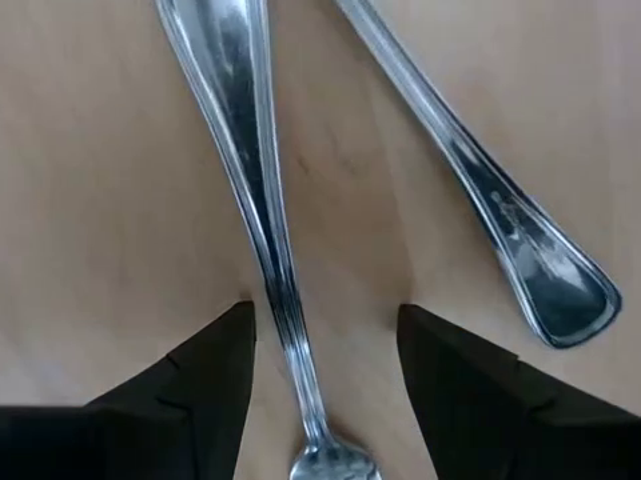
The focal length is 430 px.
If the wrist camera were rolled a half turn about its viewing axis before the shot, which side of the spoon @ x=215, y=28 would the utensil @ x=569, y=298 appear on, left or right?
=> Left.
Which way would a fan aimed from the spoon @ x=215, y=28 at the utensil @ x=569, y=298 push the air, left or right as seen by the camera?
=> Right.
